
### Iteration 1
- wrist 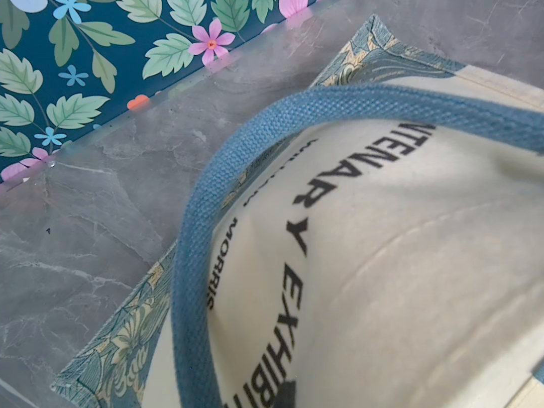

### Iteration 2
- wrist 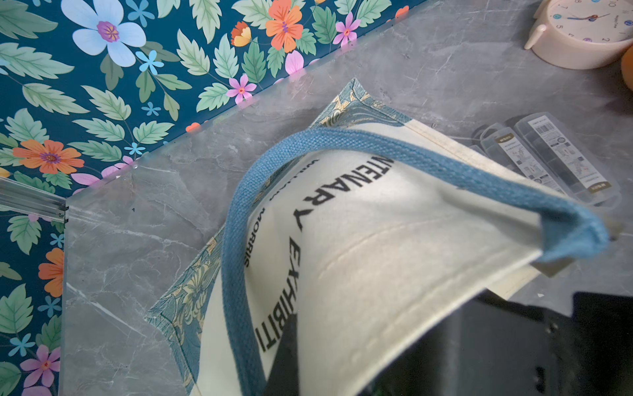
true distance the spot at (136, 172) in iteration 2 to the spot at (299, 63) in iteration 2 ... 40 centimeters
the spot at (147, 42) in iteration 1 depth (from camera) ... 44 centimeters
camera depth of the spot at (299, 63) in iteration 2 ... 46 centimeters
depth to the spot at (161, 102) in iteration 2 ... 41 centimeters
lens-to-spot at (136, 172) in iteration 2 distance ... 46 centimeters
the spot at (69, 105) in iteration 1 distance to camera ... 47 centimeters
